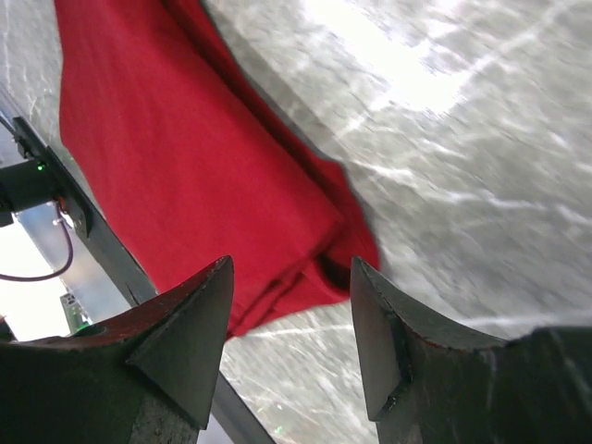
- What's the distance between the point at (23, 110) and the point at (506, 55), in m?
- Around 0.613 m, point to point.
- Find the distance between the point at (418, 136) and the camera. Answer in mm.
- Approximately 147 mm.
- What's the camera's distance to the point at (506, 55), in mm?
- 116 mm from the camera.
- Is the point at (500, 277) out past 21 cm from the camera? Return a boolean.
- false
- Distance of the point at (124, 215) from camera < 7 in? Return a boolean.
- false
